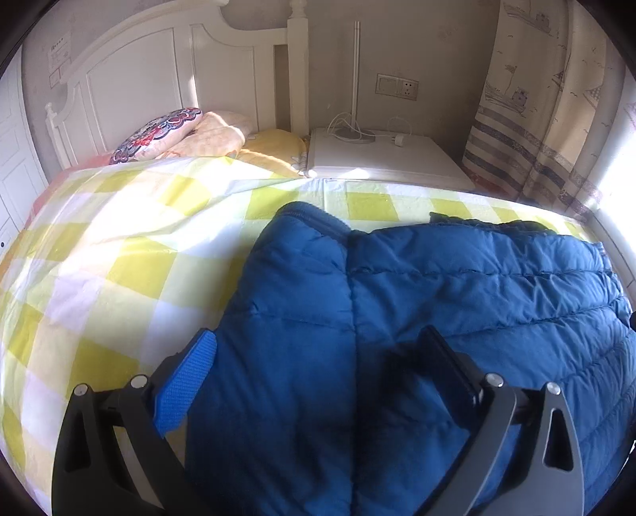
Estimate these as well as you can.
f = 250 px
1. Tell me how far it is between pixel (267, 62) and pixel (385, 141). (in millimetres) Roughly is fine. Tell me briefly.
About 528 mm, straight-line.
2. distance from pixel (146, 366) to the white nightstand at (382, 155), in millimetres? Roughly is fine. Tell me briefly. If it isn't there, say "none".
Close to 775 mm.
3. what depth is the white headboard at (151, 83) at
(in millimetres) Roughly is fine. Tell me briefly. If it isn't there, say "none".
The depth is 631 mm.
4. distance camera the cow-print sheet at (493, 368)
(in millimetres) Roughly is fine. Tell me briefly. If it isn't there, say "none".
none
5. Where along the depth axis is pixel (439, 412), counting from the camera, in millimetres? Roughly is fine. Tell me briefly.
Around 84 mm.
6. Locate the yellow-and-white checked bed sheet with one point. If it isn't there, say "none".
(131, 254)
